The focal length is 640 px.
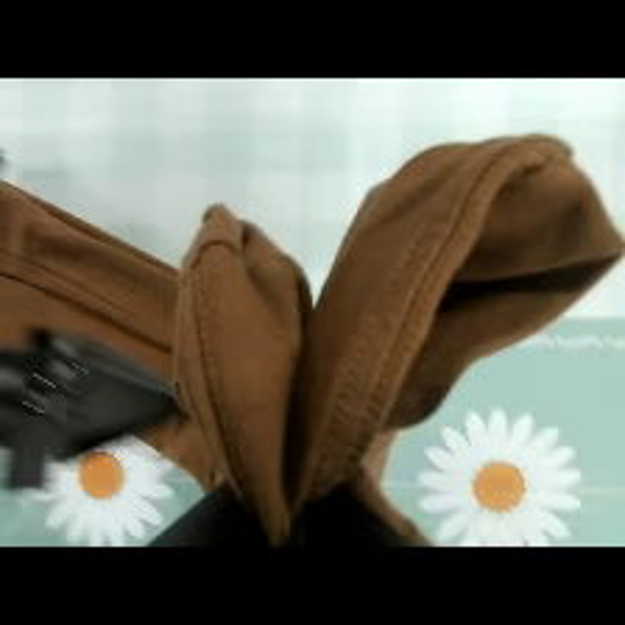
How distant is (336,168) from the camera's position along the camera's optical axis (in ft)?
1.683

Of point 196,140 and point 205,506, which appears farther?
point 196,140

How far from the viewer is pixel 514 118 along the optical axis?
19.63 inches

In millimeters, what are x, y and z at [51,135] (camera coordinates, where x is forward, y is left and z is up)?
(541, 185, 179)

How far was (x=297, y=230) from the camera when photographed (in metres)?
0.516

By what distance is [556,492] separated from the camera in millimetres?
488

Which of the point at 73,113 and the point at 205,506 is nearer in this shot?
the point at 205,506

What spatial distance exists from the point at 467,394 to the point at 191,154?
0.967 ft

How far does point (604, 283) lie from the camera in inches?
19.27

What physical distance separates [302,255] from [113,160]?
7.03 inches

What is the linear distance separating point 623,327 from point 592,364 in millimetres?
36

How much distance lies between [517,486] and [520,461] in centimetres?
1.9

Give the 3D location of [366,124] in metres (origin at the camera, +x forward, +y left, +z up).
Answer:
(0.510, -0.076, 0.178)

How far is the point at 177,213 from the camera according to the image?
1.731ft

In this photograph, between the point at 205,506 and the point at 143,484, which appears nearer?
the point at 205,506

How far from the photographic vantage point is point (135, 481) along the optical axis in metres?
0.528

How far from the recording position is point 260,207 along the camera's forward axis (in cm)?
52.0

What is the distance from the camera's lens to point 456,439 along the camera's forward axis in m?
0.497

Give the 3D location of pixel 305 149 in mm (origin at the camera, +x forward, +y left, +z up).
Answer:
(516, -28, 160)

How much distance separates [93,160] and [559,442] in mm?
437

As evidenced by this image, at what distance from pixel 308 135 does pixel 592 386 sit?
295mm
